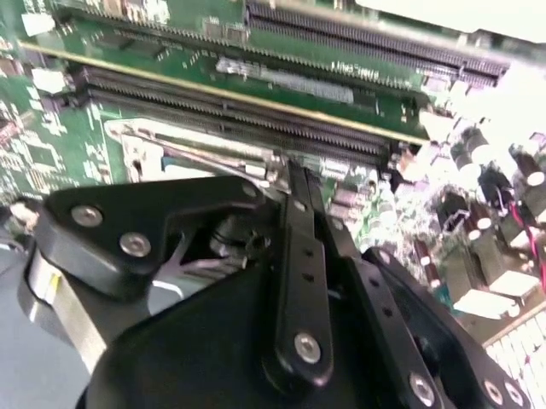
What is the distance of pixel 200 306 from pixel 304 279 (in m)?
0.025

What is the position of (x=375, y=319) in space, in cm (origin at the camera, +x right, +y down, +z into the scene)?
(2.4, 2.7, 7.7)

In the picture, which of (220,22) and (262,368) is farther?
(220,22)

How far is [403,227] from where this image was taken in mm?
178

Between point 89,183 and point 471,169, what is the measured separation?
0.635 ft

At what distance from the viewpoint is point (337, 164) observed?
156mm

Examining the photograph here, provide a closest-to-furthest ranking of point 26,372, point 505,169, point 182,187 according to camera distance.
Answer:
point 182,187, point 505,169, point 26,372

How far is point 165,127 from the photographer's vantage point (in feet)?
0.507

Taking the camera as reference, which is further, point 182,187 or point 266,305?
point 182,187

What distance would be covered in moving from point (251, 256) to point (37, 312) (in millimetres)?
58

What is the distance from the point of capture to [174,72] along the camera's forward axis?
10.8 cm

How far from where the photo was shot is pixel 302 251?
89 millimetres

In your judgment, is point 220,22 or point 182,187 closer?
point 182,187

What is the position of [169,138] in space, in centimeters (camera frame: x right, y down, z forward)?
(-4.8, -3.0, 15.8)

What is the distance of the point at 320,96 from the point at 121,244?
78mm

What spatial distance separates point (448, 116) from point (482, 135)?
0.062ft

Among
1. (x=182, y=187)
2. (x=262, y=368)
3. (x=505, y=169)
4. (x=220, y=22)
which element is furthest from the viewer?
(x=505, y=169)

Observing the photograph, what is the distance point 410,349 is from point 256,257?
0.170 ft

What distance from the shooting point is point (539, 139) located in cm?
13.3

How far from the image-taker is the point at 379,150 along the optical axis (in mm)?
145

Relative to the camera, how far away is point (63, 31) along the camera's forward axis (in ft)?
0.373

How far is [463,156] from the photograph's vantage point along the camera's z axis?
14.2cm

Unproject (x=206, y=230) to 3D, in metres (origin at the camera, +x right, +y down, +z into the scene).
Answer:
(-0.020, 0.009, 0.107)
